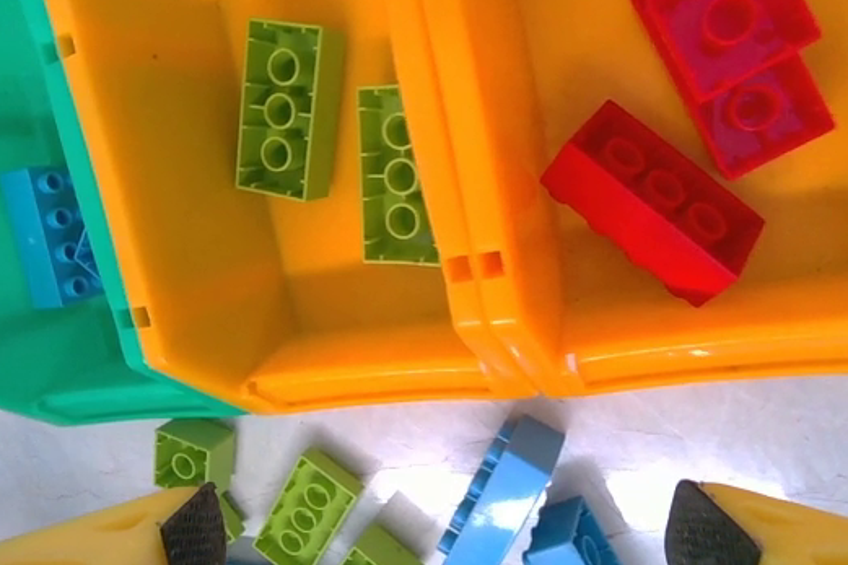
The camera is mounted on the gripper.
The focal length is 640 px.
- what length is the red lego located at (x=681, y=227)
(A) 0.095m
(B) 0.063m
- (B) 0.063m
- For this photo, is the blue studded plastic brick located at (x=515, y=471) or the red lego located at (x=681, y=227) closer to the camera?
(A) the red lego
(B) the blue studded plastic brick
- (A) the red lego
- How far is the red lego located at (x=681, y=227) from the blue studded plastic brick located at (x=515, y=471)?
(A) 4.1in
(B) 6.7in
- (A) 4.1in
